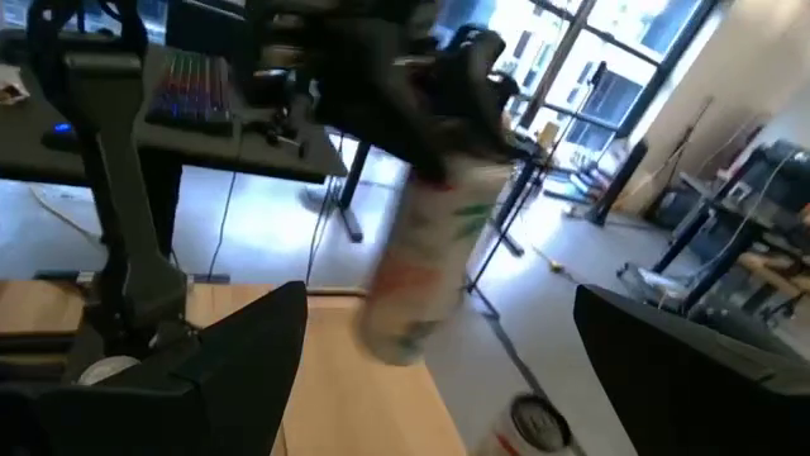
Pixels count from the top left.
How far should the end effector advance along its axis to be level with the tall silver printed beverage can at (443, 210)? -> 97 mm
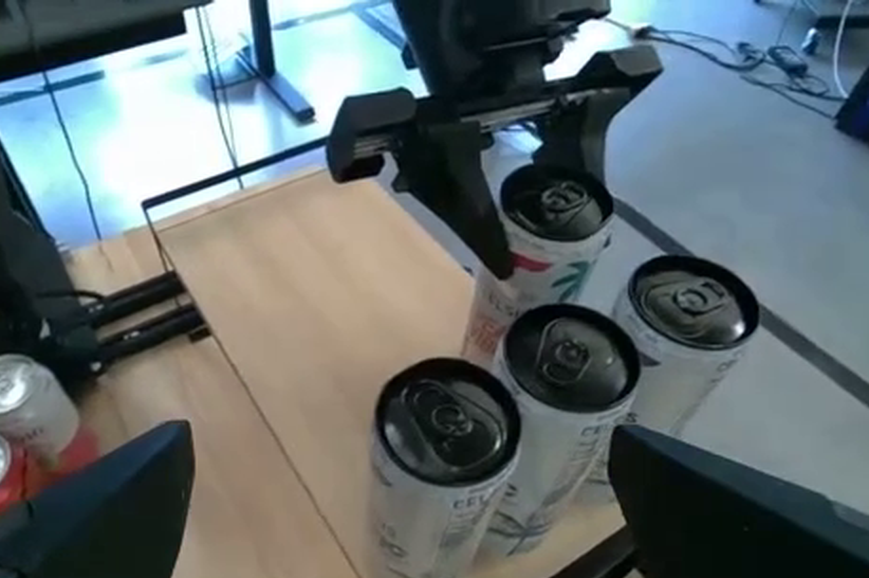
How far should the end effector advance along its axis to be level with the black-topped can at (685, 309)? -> 152 mm
